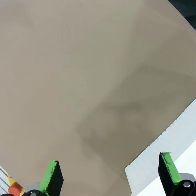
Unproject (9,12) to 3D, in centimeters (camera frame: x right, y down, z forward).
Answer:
(-23.8, -22.7, 41.8)

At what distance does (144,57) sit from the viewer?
381mm

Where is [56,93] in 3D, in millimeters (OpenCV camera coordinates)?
(-95, -11, 411)

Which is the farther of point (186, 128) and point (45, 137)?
point (45, 137)

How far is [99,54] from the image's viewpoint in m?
0.393

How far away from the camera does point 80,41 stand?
1.303 feet

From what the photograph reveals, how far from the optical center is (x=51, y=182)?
4.30 inches

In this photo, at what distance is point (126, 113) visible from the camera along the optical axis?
0.394m

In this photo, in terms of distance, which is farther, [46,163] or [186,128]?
[46,163]

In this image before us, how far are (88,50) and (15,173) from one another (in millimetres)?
371

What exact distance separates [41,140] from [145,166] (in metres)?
0.247

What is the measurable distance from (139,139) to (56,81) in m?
0.226

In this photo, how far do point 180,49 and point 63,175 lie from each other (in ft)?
1.326

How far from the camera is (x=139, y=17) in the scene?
0.376 metres

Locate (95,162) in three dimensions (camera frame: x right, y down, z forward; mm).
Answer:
(-7, 150, 410)

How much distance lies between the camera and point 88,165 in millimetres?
413

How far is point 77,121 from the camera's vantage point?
16.08 inches

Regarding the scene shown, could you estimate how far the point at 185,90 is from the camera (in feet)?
1.226

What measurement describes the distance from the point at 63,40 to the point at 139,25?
173mm

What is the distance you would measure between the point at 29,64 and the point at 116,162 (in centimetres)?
30.6
